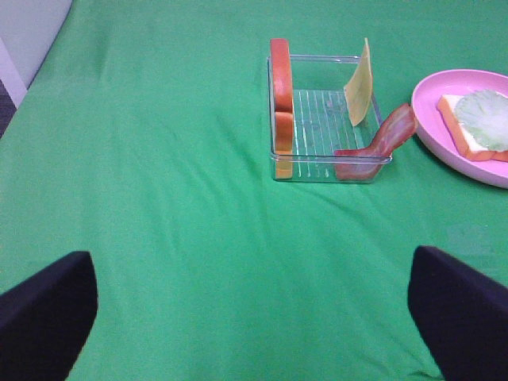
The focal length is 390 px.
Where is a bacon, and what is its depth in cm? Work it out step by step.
Location: (399, 126)
Opposite edges: (336, 176), (417, 120)
Size in the image = sqrt((417 - 336)^2 + (176 - 120)^2) = 98 px
Real size ≈ 10.3 cm
Distance = focal length * real size / size in the image = 390 * 10.3 / 98 = 41.0 cm
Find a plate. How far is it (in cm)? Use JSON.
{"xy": [461, 81], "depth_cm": 57.2}
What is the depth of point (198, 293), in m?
0.37
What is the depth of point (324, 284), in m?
0.38
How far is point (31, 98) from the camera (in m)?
0.53
